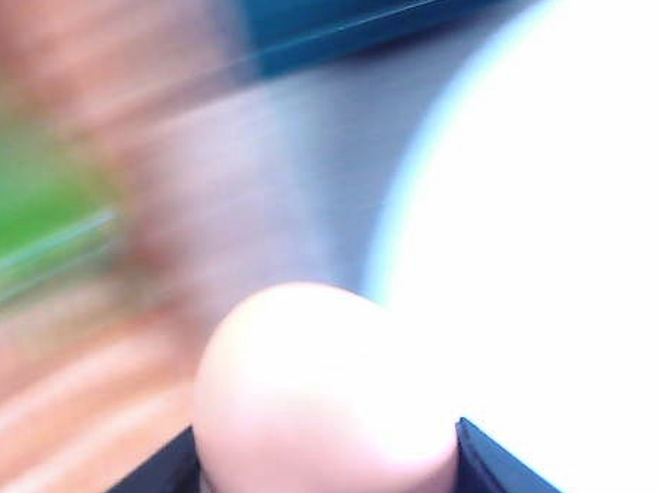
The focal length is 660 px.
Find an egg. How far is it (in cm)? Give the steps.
Pixel: (324, 426)
Endpoints: (209, 485), (437, 391)
Apparent span = sqrt((437 - 209)**2 + (485 - 391)**2) = 247 px
Actual span ~ 3.9 cm
Depth = focal length * actual span / apparent span = 660 * 3.9 / 247 = 10.4 cm
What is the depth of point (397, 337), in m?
0.108
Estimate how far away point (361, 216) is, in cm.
27.7
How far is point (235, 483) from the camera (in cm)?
10.0
